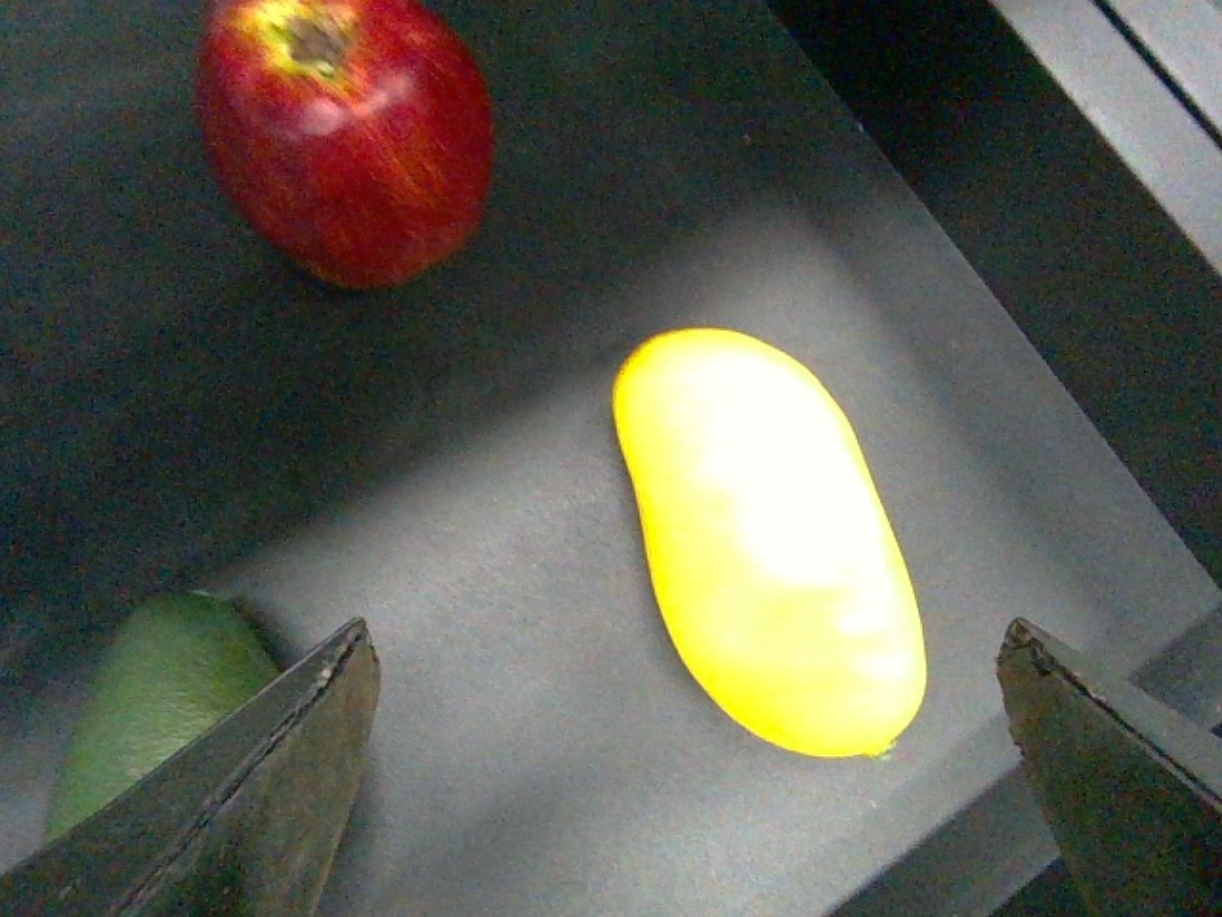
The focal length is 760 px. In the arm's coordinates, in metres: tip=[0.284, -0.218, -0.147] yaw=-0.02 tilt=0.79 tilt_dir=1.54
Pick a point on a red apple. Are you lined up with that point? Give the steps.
Red apple: at (346, 109)
Going straight down, the gripper lands at: (628, 658)
Offset right in the image ≈ -0.067 m
Offset up in the image ≈ 0.114 m
Image right, in the arm's axes = (cos(yaw), sin(yaw)) = (cos(-0.02), sin(-0.02)) = (1.000, -0.020)
Image up, in the arm's axes = (-sin(yaw), cos(yaw)) = (0.020, 1.000)
Move = offset right × image right + offset up × image up = -0.067 × (1.000, -0.020) + 0.114 × (0.020, 1.000) = (-0.065, 0.115) m
Goal = tip + move = (0.284, -0.218) + (-0.065, 0.115) = (0.219, -0.103) m
Length of the move = √((-0.065)² + 0.115²) = 0.132 m
Lined up (within 0.02 m)? 0.132 ≥ 0.02, so no
